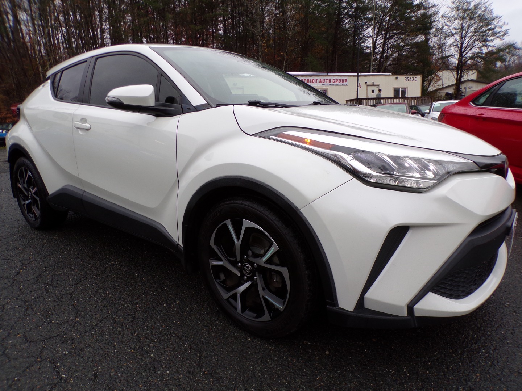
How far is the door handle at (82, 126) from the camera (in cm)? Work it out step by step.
Opposite edges: (73, 124), (90, 127)
Physical size ≈ 11.7 cm
Size in pixels = √((90 - 73)² + (127 - 124)²) = 17 px
Focal length ≈ 360 px
Depth = focal length × physical size / size in pixels = 360 × 11.7 / 17 = 247.8 cm
